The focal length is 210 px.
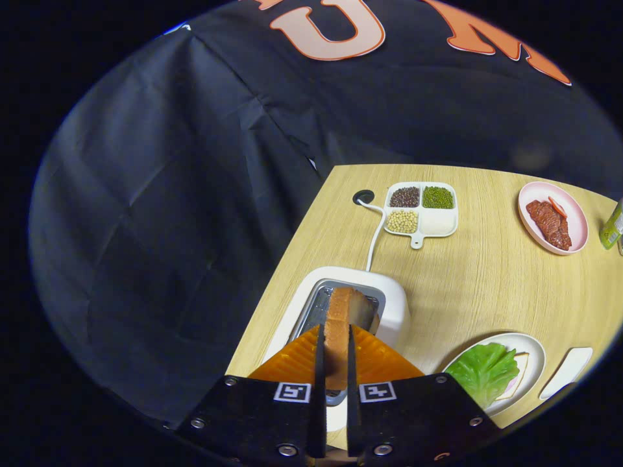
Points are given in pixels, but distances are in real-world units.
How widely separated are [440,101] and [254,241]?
2.812 ft

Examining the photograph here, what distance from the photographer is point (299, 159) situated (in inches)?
33.69

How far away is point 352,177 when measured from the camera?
59.6cm

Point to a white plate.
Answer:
(535, 360)

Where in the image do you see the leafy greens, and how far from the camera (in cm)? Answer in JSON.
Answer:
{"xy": [485, 371], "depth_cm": 15.7}

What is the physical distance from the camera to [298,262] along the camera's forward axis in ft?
1.578

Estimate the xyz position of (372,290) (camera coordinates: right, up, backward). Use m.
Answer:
(0.058, -0.063, -0.191)

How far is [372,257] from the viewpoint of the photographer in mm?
404

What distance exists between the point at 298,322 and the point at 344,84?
711 mm

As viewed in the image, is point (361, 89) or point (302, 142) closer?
point (361, 89)

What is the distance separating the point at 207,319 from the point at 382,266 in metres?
0.688

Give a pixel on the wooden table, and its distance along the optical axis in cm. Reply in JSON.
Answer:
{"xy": [487, 279], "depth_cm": 26.4}

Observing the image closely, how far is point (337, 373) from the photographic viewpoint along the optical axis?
98 millimetres

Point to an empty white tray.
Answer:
[566, 371]

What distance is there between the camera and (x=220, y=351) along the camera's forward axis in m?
0.712

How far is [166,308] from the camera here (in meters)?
0.567

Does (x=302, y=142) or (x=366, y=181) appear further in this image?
(x=302, y=142)

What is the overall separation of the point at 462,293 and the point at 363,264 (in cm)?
20.1

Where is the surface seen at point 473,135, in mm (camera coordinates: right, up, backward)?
(434, 326, -402)

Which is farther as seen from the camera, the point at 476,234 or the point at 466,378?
the point at 476,234

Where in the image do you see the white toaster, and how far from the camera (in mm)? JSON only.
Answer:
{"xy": [392, 305], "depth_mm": 174}

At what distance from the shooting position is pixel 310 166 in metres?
0.904

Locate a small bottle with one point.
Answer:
(617, 222)
